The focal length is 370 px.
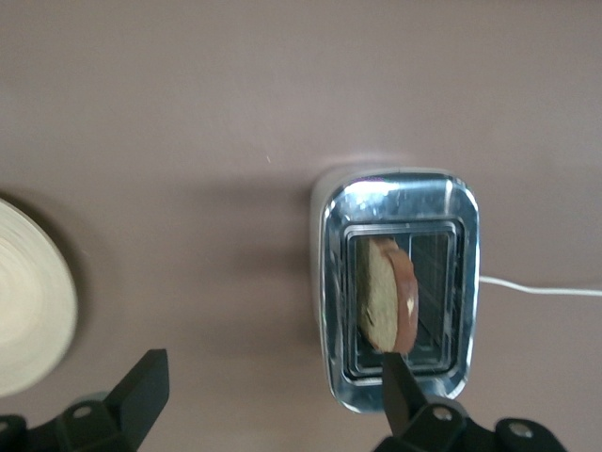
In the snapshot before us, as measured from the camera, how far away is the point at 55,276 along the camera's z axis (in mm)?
503

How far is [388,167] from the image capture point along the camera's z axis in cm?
51.2

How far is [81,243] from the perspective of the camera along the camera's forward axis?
518mm

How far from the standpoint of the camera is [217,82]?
1.582 ft

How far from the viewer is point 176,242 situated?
0.521m

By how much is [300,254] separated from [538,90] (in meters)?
0.403

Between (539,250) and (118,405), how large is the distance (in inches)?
23.55

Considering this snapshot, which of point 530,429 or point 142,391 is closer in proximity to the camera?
point 530,429

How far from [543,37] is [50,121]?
2.207 ft

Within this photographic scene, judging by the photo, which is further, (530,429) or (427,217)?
(427,217)

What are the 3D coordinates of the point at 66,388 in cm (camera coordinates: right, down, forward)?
(-36.9, 25.0, 56.1)

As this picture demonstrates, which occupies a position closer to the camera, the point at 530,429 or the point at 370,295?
the point at 530,429

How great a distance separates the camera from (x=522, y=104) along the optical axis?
50.3 cm

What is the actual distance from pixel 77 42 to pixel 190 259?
31.9 centimetres

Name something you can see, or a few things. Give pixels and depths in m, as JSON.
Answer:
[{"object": "bread", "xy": [386, 297], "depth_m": 0.324}, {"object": "toaster", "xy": [399, 198], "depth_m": 0.335}]

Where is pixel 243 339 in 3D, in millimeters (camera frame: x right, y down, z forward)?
(-92, 170, 553)

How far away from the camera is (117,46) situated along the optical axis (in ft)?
1.540

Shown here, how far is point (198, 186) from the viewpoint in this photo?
507mm
